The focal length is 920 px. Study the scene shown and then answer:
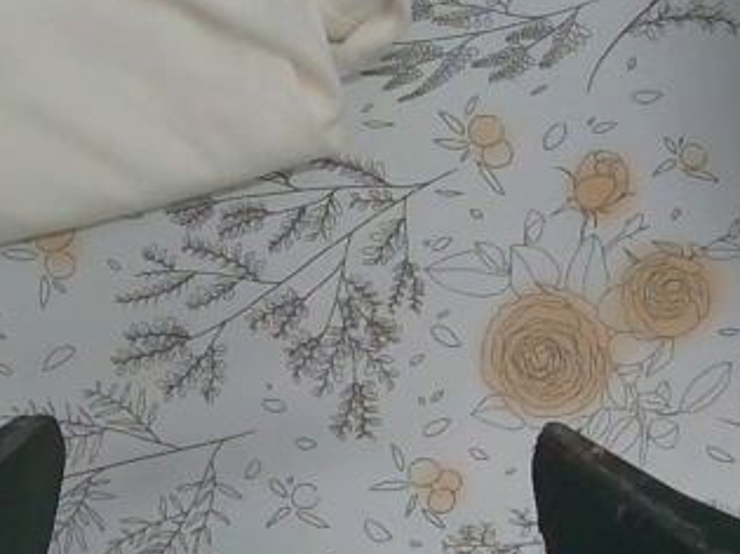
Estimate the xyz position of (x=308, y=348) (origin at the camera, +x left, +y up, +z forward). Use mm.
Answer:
(19, -22, 283)

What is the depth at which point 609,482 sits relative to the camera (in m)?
0.114

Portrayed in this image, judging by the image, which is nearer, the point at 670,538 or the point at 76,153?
the point at 670,538

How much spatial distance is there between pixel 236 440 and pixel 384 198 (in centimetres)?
8.7

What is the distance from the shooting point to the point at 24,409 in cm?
27.8

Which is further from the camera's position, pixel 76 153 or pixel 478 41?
pixel 478 41

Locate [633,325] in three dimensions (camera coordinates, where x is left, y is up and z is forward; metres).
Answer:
(-0.079, -0.015, 0.286)

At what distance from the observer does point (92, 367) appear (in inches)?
11.02

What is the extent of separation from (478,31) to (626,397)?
12.2cm

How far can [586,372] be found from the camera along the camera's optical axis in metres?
0.284

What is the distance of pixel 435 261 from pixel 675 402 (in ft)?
0.274

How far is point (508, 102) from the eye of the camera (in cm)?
29.4

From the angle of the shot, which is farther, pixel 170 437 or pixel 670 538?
pixel 170 437

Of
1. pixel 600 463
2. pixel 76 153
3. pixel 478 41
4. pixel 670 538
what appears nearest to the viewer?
pixel 670 538

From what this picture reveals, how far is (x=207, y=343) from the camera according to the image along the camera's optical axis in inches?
11.10

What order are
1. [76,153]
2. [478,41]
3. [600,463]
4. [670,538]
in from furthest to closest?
1. [478,41]
2. [76,153]
3. [600,463]
4. [670,538]

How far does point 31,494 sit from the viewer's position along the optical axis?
129mm

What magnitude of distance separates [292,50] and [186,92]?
0.034m

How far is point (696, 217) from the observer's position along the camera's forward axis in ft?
0.953

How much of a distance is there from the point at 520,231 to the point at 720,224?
0.199ft

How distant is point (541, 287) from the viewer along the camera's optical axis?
0.941 feet

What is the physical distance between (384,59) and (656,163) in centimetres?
9.0

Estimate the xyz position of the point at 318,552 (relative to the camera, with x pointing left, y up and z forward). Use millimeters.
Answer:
(16, -84, 275)
